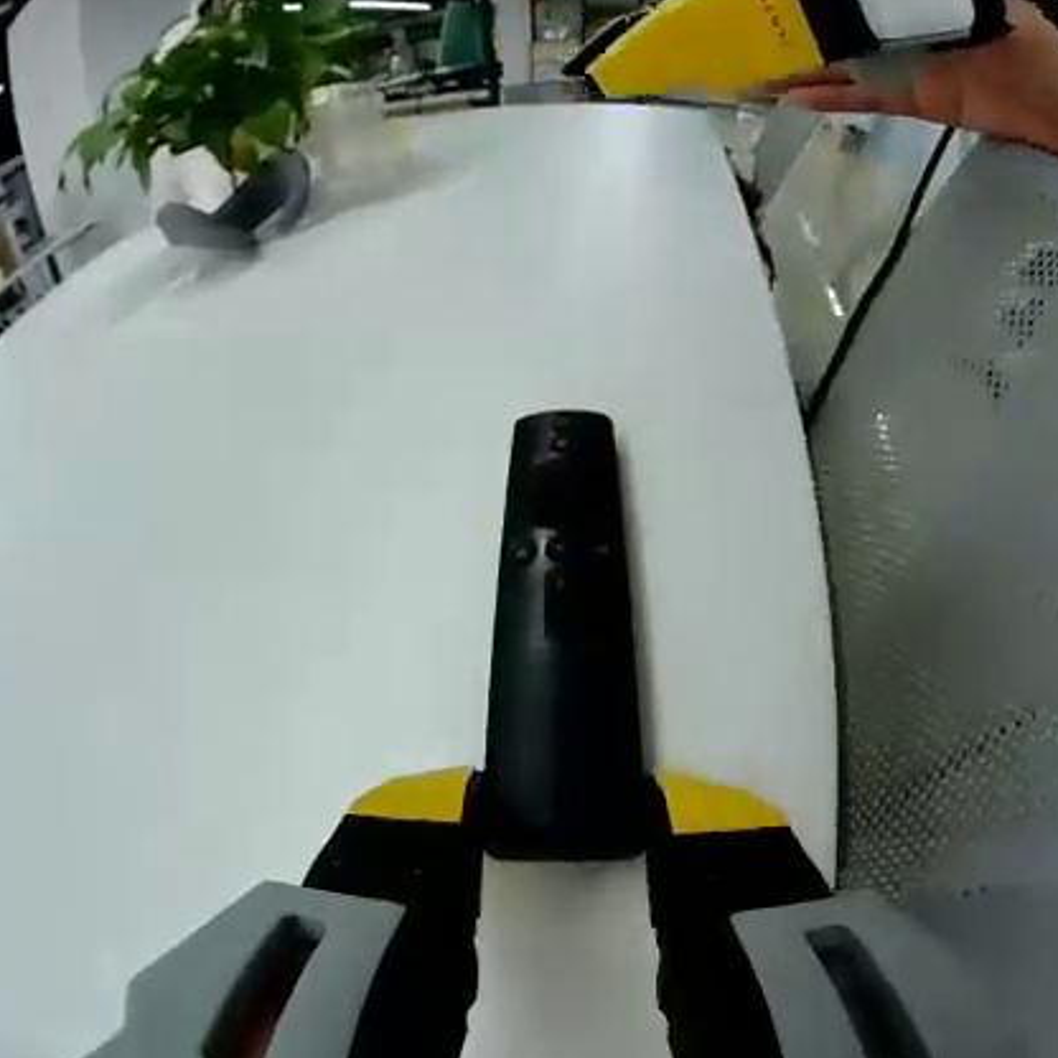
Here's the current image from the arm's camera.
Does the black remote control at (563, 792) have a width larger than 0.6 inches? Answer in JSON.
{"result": true}
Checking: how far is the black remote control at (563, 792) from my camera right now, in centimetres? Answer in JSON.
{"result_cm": 10.2}
